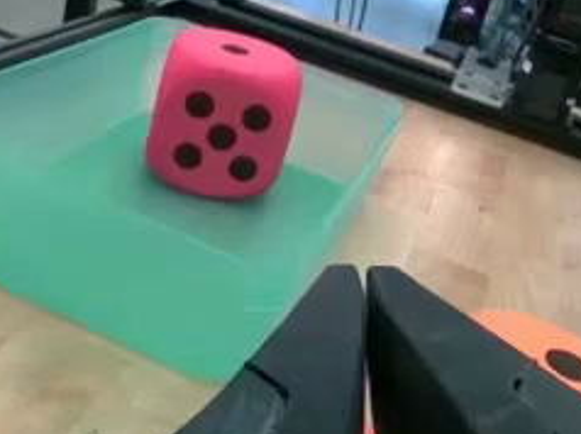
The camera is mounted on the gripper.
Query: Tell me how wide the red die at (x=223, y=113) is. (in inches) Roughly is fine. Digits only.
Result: 3
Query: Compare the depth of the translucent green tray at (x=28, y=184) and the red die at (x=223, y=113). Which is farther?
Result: red die
